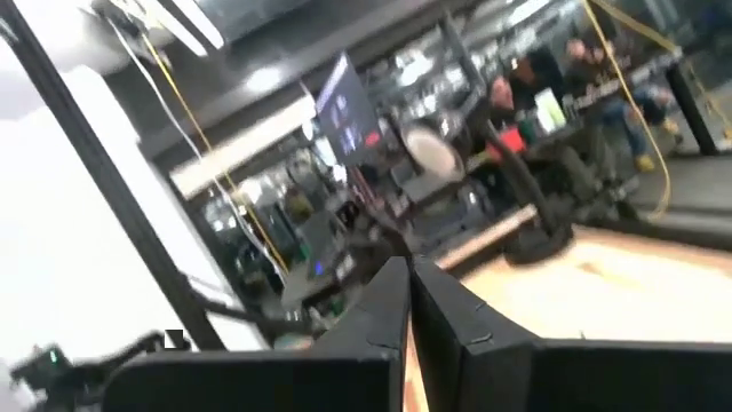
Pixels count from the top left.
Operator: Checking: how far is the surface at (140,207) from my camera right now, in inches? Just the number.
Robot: 27.7
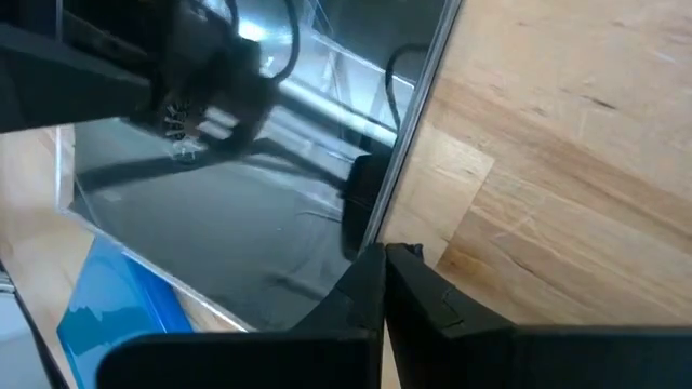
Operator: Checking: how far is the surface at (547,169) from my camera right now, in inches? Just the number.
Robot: 3.9
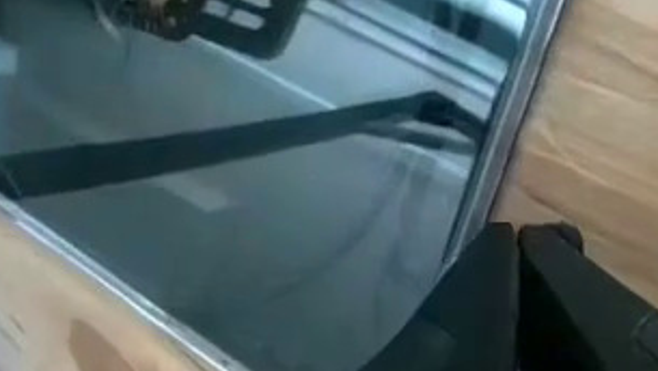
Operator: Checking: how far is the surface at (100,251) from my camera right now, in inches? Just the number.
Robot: 7.1
